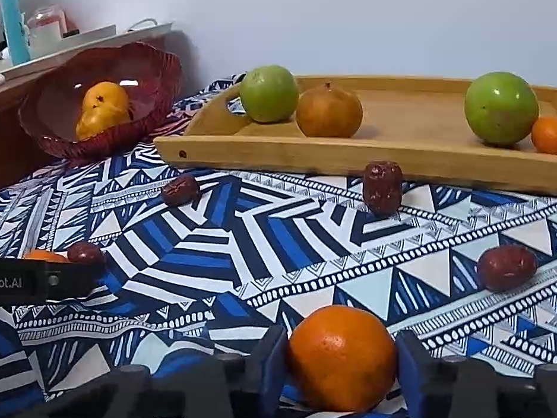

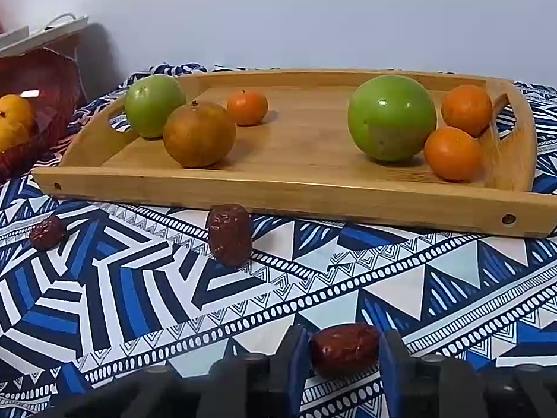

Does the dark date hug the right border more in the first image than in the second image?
yes
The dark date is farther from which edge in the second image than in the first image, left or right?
right
